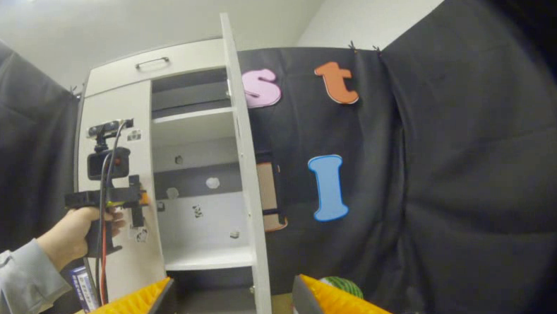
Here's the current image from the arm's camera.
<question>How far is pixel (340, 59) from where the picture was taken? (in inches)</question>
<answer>approx. 44.3 inches</answer>
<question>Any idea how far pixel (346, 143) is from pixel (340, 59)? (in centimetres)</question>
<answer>approx. 55.7 centimetres</answer>
